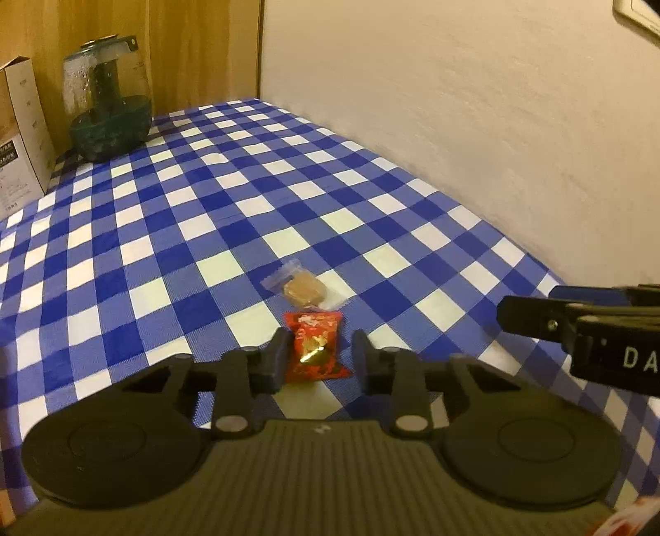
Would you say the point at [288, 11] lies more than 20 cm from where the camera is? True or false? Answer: true
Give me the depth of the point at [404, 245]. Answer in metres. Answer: The camera is 0.240 m from the point at [404, 245].
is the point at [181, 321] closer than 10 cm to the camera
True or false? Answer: false
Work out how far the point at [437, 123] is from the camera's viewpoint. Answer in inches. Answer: I'd estimate 11.0 in.
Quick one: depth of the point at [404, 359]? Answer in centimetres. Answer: 9.3 cm or so.
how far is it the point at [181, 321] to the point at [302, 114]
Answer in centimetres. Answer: Roughly 38.9 cm.
